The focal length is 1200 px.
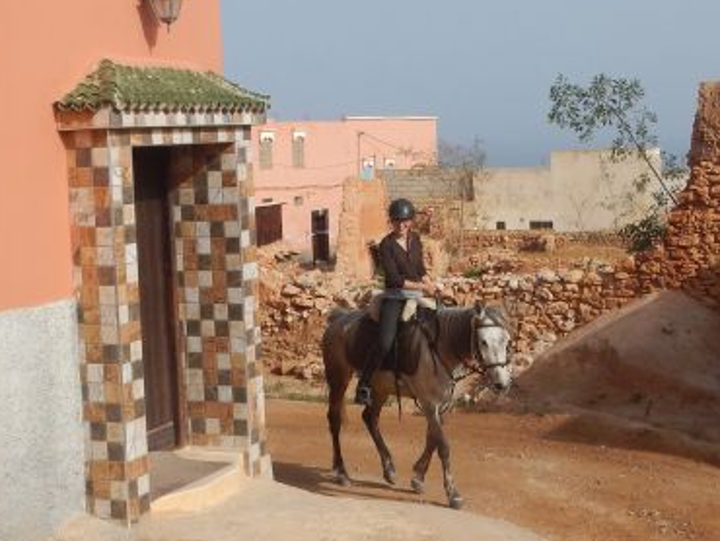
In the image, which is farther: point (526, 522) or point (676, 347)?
point (676, 347)

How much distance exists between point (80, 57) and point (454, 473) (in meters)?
5.17

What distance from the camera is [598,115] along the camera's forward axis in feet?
71.7

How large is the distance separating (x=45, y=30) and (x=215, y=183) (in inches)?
82.3

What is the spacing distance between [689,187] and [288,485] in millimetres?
7614

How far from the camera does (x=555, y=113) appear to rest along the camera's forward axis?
71.2 ft

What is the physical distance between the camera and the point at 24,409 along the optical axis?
723 cm

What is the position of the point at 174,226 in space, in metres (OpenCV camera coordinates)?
(-1.39, -0.33, 9.24)

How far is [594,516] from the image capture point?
9.46 m

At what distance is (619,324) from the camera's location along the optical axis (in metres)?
15.0

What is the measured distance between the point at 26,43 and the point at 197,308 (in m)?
2.72

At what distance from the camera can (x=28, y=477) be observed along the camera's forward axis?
727 centimetres

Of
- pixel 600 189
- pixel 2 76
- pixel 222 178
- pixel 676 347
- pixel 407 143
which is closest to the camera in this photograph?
pixel 2 76

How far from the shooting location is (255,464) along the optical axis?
364 inches

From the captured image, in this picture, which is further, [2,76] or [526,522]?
[526,522]

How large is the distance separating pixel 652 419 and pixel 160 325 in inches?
253

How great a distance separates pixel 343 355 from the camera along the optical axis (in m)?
10.4

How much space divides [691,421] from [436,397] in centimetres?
501

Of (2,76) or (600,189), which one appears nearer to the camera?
(2,76)

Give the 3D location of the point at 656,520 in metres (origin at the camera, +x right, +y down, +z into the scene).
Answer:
(2.32, 1.96, 9.35)

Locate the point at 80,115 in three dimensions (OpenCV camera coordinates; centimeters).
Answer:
(-167, -93, 739)

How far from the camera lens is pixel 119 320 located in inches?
299

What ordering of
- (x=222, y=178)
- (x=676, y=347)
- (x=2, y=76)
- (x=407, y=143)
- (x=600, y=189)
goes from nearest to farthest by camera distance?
(x=2, y=76) → (x=222, y=178) → (x=676, y=347) → (x=600, y=189) → (x=407, y=143)
